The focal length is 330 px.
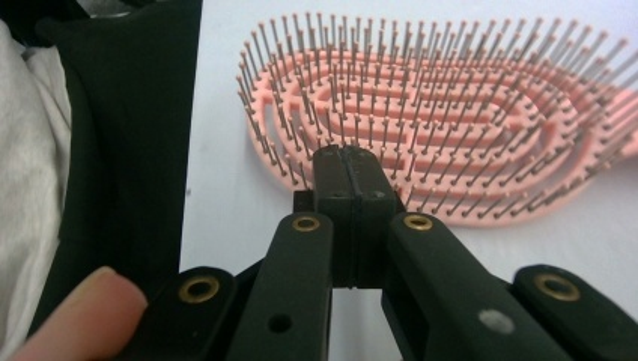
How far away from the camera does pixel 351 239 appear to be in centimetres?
8.6

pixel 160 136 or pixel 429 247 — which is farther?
pixel 160 136

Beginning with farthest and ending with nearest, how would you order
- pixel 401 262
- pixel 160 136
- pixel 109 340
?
pixel 160 136 > pixel 401 262 > pixel 109 340

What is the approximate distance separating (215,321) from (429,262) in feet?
0.128

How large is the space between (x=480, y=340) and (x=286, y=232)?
42 millimetres

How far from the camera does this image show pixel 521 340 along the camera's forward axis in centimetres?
4.5

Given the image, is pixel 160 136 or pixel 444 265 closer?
pixel 444 265

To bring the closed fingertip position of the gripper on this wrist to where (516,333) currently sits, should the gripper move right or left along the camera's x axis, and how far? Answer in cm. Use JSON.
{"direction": "right", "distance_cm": 1.9}

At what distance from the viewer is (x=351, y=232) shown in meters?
0.086

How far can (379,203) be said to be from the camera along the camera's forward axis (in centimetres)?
8.4

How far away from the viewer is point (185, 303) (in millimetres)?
56

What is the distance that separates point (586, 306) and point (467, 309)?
2.1cm

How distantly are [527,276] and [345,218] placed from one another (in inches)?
1.61

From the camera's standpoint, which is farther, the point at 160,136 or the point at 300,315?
the point at 160,136

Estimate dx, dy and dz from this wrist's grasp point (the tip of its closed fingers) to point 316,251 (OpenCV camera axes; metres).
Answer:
(-0.009, 0.008, -0.046)

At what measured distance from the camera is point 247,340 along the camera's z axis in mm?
46

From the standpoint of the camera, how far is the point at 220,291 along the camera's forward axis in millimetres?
58

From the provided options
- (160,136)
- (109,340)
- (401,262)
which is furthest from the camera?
(160,136)

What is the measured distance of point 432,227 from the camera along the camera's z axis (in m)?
0.073

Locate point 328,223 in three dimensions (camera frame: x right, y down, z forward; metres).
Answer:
(0.002, 0.010, 0.076)

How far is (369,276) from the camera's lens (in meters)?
0.087

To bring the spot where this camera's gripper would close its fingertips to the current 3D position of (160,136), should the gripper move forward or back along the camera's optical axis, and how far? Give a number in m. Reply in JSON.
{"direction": "forward", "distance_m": 0.139}

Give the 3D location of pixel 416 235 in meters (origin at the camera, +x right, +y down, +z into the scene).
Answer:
(0.021, 0.012, 0.070)

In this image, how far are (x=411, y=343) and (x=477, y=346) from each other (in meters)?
0.023

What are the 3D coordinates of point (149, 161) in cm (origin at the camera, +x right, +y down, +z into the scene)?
(-12.8, -1.4, 24.7)

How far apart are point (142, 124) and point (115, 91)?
40 mm

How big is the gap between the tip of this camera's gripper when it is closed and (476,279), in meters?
0.059
